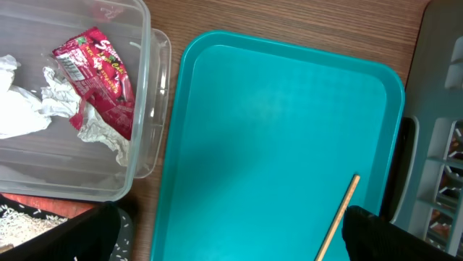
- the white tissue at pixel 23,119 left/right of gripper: left
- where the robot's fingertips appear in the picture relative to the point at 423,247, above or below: above
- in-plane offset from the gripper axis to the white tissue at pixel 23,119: left: 24.9 cm / down: 3.8 cm
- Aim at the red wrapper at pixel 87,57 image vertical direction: up
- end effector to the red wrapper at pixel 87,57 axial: 20.9 cm
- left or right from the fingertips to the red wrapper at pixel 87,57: left
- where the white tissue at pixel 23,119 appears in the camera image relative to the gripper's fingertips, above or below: above
